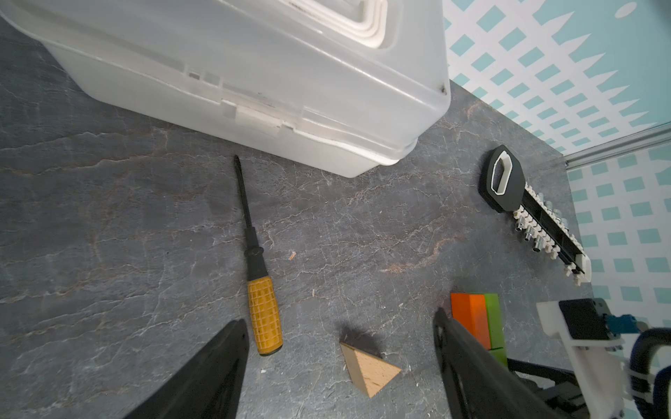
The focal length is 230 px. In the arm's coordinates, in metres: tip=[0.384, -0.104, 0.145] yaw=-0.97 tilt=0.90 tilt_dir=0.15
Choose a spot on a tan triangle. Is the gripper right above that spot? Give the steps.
Tan triangle: at (371, 373)
Spot straight below the gripper: (272, 311)
Error right in the image ≈ 0.090 m
Error up in the image ≈ -0.051 m
Image right, in the arm's axes = (cos(yaw), sin(yaw)) = (cos(-0.97), sin(-0.97)) = (0.565, -0.825)
Image up, in the arm's axes = (-sin(yaw), cos(yaw)) = (0.825, 0.565)
Move = error right × image right + error up × image up = 0.090 × (0.565, -0.825) + (-0.051) × (0.825, 0.565) = (0.009, -0.103) m
Target = tip + move = (0.384, -0.104) + (0.009, -0.103) = (0.393, -0.207) m
Length of the move = √(0.009² + (-0.103)²) = 0.103 m
Lined up (within 0.02 m)? 0.103 ≥ 0.02, so no
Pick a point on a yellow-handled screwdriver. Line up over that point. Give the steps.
Yellow-handled screwdriver: at (264, 310)
Spot straight below the gripper: (272, 311)
Error right in the image ≈ -0.007 m
Error up in the image ≈ 0.001 m
Image right, in the arm's axes = (cos(yaw), sin(yaw)) = (cos(-0.97), sin(-0.97)) = (0.565, -0.825)
Image up, in the arm's axes = (-sin(yaw), cos(yaw)) = (0.825, 0.565)
Move = error right × image right + error up × image up = -0.007 × (0.565, -0.825) + 0.001 × (0.825, 0.565) = (-0.003, 0.006) m
Target = tip + move = (0.384, -0.104) + (-0.003, 0.006) = (0.381, -0.098) m
Length of the move = √((-0.003)² + 0.006²) = 0.007 m
Lined up already (within 0.02 m)? 0.007 < 0.02, so yes
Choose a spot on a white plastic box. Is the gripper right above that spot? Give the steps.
White plastic box: at (318, 82)
Spot straight below the gripper: (272, 311)
Error right in the image ≈ -0.006 m, after correcting for the viewing angle (in raw pixels, the point is right of the landing spot)
Error up in the image ≈ 0.131 m
Image right, in the arm's axes = (cos(yaw), sin(yaw)) = (cos(-0.97), sin(-0.97)) = (0.565, -0.825)
Image up, in the arm's axes = (-sin(yaw), cos(yaw)) = (0.825, 0.565)
Move = error right × image right + error up × image up = -0.006 × (0.565, -0.825) + 0.131 × (0.825, 0.565) = (0.105, 0.079) m
Target = tip + move = (0.384, -0.104) + (0.105, 0.079) = (0.489, -0.025) m
Length of the move = √(0.105² + 0.079²) = 0.131 m
Lined up (within 0.02 m)? 0.131 ≥ 0.02, so no
